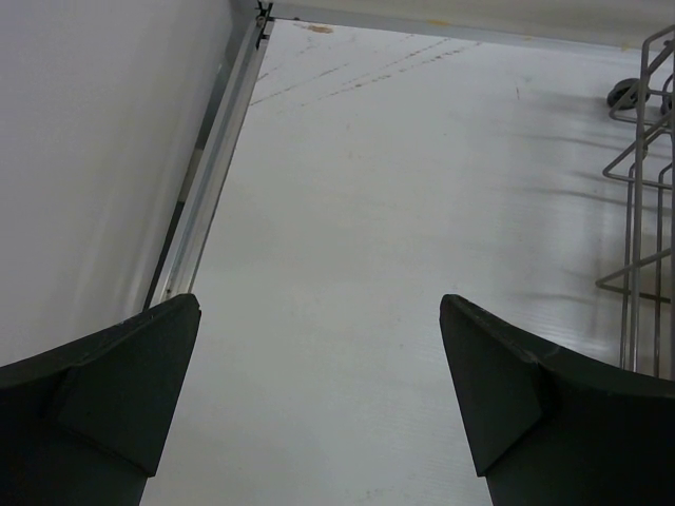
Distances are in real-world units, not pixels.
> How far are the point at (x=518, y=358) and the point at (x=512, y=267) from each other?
32.8 cm
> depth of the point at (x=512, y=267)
39.0 cm
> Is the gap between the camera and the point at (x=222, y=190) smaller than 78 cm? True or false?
True
